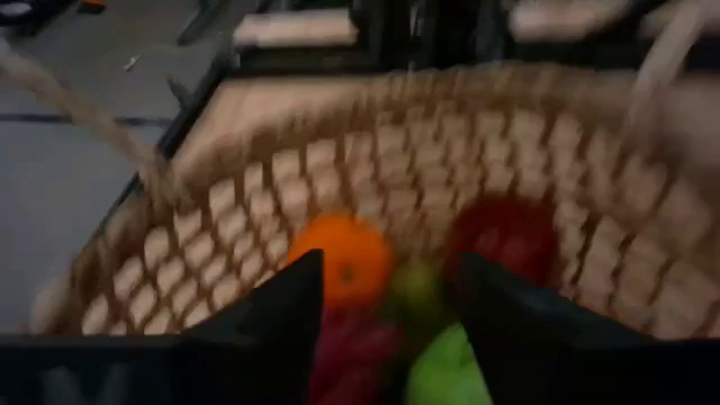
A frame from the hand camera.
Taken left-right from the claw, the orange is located 14mm left.
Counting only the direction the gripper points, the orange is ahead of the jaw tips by 97mm.
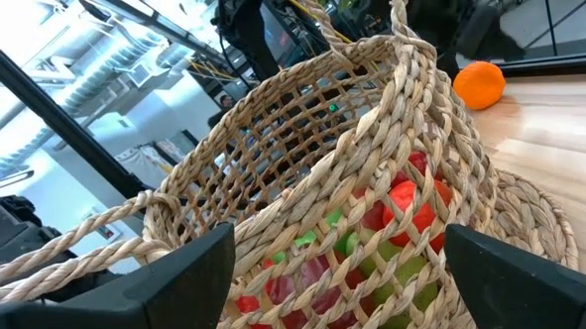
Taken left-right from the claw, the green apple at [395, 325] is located 37mm right.
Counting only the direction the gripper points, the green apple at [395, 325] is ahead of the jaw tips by 50mm.
